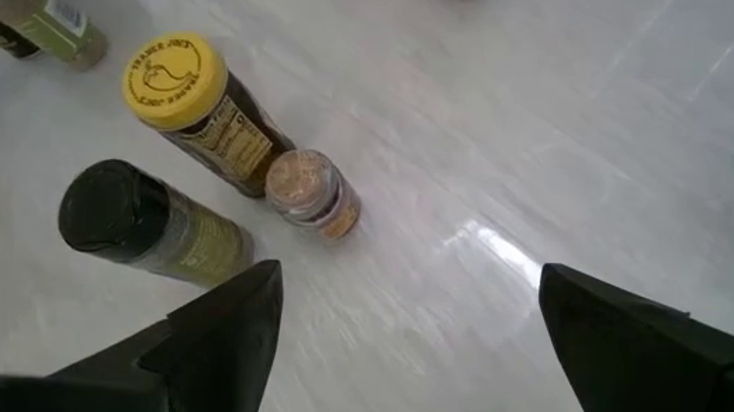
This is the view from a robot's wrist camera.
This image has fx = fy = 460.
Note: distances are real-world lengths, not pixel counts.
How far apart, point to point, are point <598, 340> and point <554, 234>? 17.7 cm
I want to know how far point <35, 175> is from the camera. 36.6 cm
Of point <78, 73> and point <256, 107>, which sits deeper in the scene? point <78, 73>
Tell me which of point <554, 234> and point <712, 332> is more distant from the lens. point <554, 234>
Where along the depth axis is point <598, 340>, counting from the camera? 8.3 cm
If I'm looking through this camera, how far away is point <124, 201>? 20.4 cm
